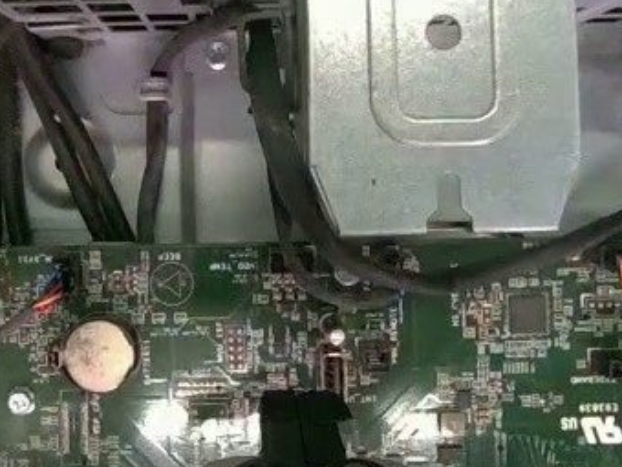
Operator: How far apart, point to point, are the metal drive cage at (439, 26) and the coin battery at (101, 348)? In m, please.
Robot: 0.131 metres
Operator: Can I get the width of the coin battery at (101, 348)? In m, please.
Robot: 0.021 metres
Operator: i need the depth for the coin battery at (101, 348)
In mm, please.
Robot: 203 millimetres
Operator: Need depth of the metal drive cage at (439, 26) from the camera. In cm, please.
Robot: 13.0 centimetres
